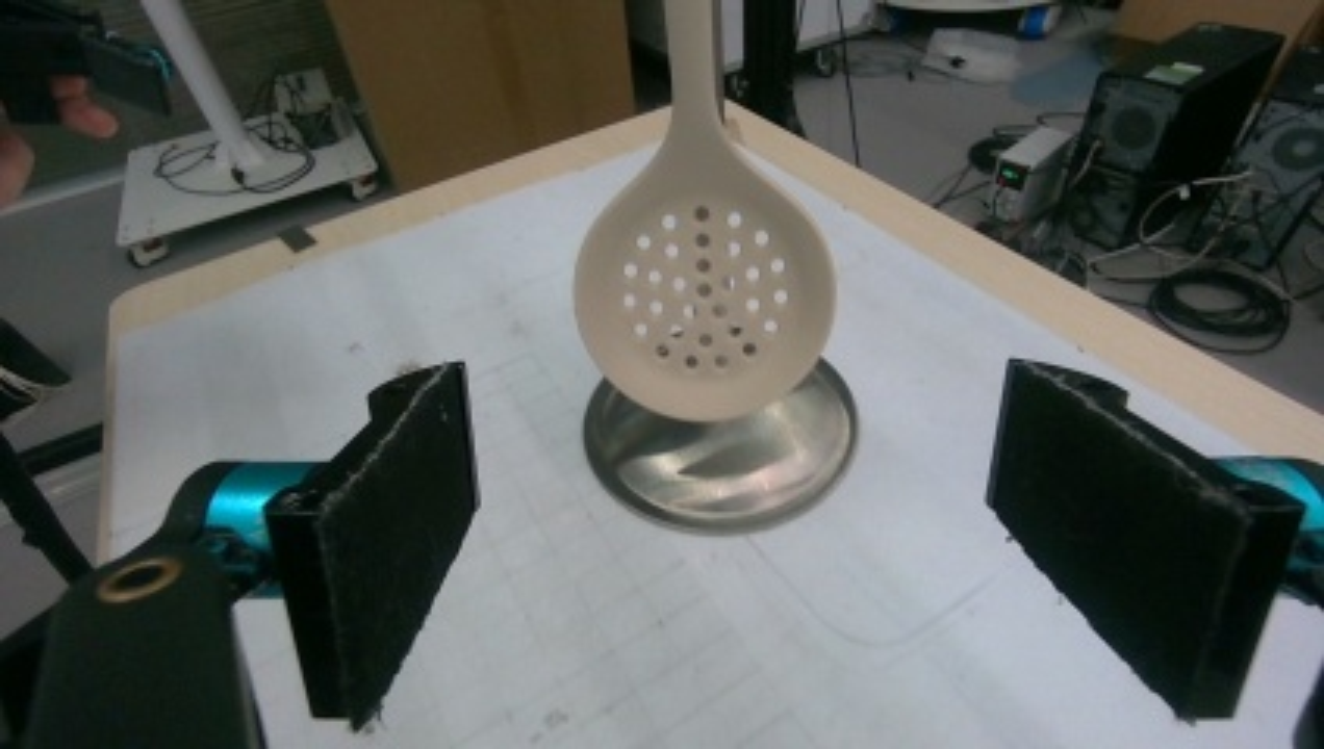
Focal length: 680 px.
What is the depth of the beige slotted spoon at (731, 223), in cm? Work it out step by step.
Actual size ≈ 8.7 cm
Edges: (626, 187), (830, 257)
Size in the image = √((830 − 626)² + (257 − 187)²) = 216 px
Depth = focal length × actual size / size in the image = 680 × 8.7 / 216 = 27.4 cm
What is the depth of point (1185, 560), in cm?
6.5
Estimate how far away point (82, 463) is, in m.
1.239
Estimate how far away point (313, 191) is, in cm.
194.4
